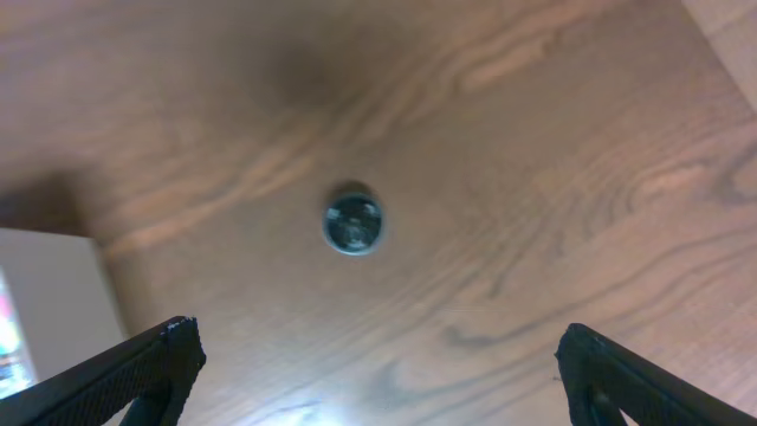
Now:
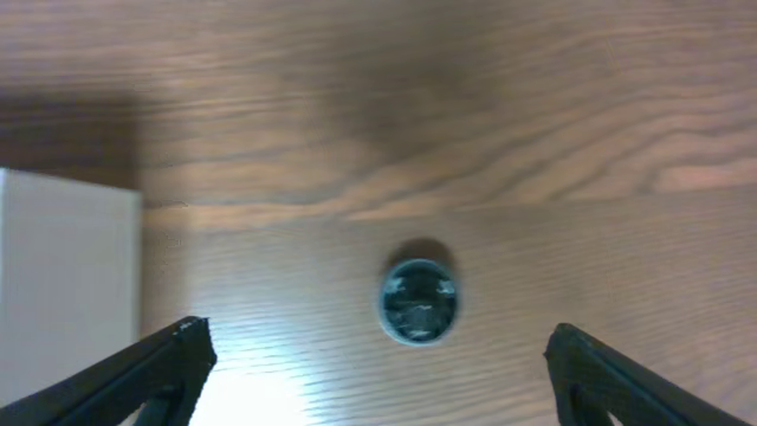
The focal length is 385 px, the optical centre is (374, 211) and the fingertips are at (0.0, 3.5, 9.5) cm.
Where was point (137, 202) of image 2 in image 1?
[94, 245]
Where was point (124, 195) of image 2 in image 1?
[82, 240]
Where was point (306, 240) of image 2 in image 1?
[233, 222]
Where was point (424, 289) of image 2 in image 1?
[354, 213]
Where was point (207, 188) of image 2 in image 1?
[140, 215]
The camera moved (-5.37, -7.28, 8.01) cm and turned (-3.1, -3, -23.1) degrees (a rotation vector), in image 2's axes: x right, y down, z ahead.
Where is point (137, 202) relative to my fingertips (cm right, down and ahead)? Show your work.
Same point in image 1: (94, 245)
Lens distortion: small
Corrected for the turn = (94, 245) rotated by (3.1, 3, 23.1) degrees = (135, 119)
Disparity in y = 119 - 202 = -83 px
Pixels from centre = 119 - 211 = -92 px
Depth = (focal length * move down - pixels from centre * move ahead) / disparity = (385 * (-7.28) - (-92) * 8.01) / (-83) = (-2802.8 - (-736.92)) / (-83) = -2065.88 / (-83) = 24.9 cm
Right of the camera ~ -15.5 cm
Down from the camera ~ -0.5 cm
Offset = (right, down, depth) - fingertips = (-15.5, -0.5, 24.9) - (0.0, 3.5, 9.5) = (-15.5, -4.0, 15.4) cm
Between the fingers? no
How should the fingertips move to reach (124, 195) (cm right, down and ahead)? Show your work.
Same point in image 1: (82, 240)
Lens distortion: small
Corrected for the turn = (82, 240) rotated by (3.1, 3, 23.1) degrees = (126, 110)
Disparity in y = 110 - 195 = -85 px
Pixels from centre = 110 - 211 = -101 px
Depth = (focal length * move down - pixels from centre * move ahead) / disparity = (385 * (-7.28) - (-101) * 8.01) / (-85) = (-2802.8 - (-809.01)) / (-85) = -1993.79 / (-85) = 23.5 cm
Right of the camera ~ -15.5 cm
Down from the camera ~ -1.0 cm
Offset = (right, down, depth) - fingertips = (-15.5, -1.0, 23.5) - (0.0, 3.5, 9.5) = (-15.5, -4.5, 14.0) cm
Between the fingers? no
